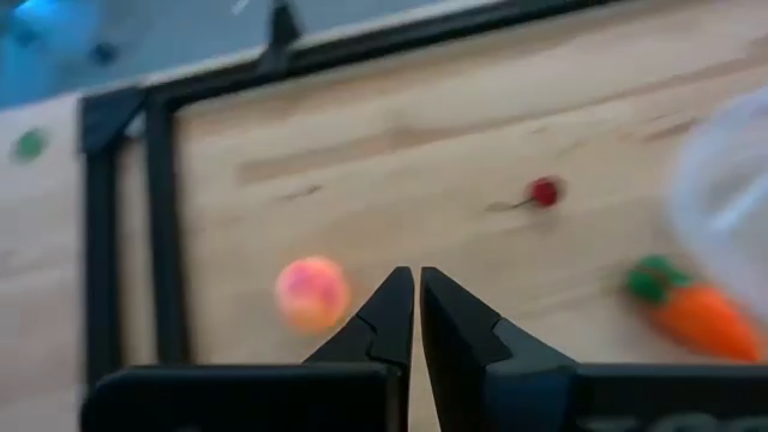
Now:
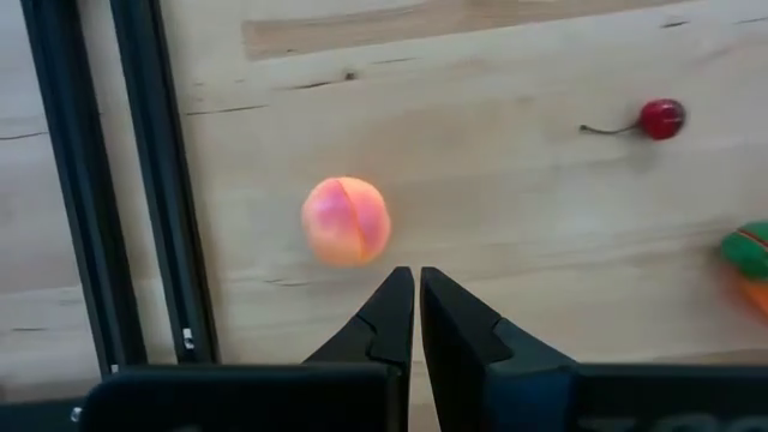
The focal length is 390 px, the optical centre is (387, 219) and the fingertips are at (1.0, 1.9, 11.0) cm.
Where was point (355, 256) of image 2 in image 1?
[319, 318]
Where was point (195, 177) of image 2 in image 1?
[191, 277]
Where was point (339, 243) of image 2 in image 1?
[305, 307]
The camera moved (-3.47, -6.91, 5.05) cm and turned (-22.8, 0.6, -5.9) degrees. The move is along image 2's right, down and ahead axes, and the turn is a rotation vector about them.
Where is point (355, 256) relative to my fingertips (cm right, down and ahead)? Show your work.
Match in image 1: (319, 318)
Lens distortion: small
With the camera's turn undone = (319, 318) rotated by (22.8, -0.6, 5.9) degrees = (314, 153)
Parallax in y = 153 − 256 = -103 px
Pixels from centre = 153 − 219 = -66 px
Depth = (focal length × move down − pixels from centre × move ahead) ÷ parallax = (390 × (-6.91) − (-66) × 5.05) ÷ (-103) = (-2694.9 − (-333.3)) ÷ (-103) = -2361.6 ÷ (-103) = 22.9 cm
Right of the camera = (x − centre x) × depth ÷ focal length = (355 − 387) × 22.9 ÷ 390 = -1.9 cm
Down from the camera = (y − centre y) × depth ÷ focal length = (256 − 219) × 22.9 ÷ 390 = 2.2 cm
Offset = (right, down, depth) − fingertips = (-1.9, 2.2, 22.9) − (1.0, 1.9, 11.0) = (-2.9, 0.3, 11.9) cm
Is that point where the fingertips would close? no
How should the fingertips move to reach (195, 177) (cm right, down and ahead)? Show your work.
Match in image 1: (191, 277)
Lens distortion: small
With the camera's turn undone = (191, 277) rotated by (22.8, -0.6, 5.9) degrees = (183, 98)
Parallax in y = 98 − 177 = -79 px
Pixels from centre = 98 − 219 = -121 px
Depth = (focal length × move down − pixels from centre × move ahead) ÷ parallax = (390 × (-6.91) − (-121) × 5.05) ÷ (-79) = (-2694.9 − (-611.05)) ÷ (-79) = -2083.85 ÷ (-79) = 26.4 cm
Right of the camera ≈ -13.1 cm
Down from the camera ≈ -2.9 cm
Offset = (right, down, depth) − fingertips = (-13.1, -2.9, 26.4) − (1.0, 1.9, 11.0) = (-14.1, -4.8, 15.4) cm
Is that point where the fingertips would close? no
